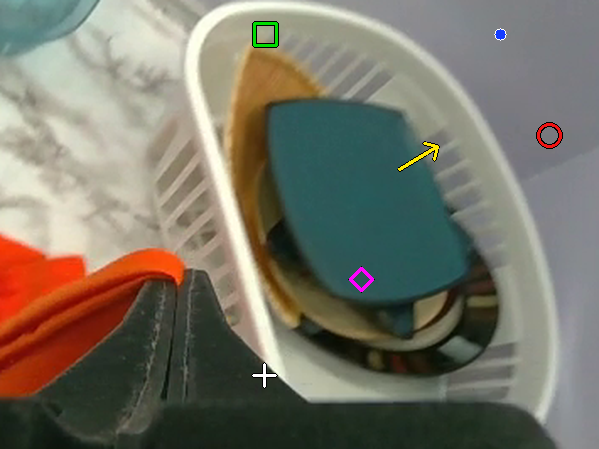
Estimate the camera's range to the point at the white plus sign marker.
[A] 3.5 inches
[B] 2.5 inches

A

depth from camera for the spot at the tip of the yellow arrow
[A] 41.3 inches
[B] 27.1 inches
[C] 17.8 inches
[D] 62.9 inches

B

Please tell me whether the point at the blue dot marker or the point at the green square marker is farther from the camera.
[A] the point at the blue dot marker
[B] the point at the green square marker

A

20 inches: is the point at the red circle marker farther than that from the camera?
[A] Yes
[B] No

A

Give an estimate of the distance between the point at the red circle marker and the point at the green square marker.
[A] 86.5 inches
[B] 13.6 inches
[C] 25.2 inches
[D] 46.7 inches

B

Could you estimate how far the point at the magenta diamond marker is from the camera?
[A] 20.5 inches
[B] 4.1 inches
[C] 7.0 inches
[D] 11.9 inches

A

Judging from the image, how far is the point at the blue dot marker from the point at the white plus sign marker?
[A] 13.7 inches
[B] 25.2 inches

B

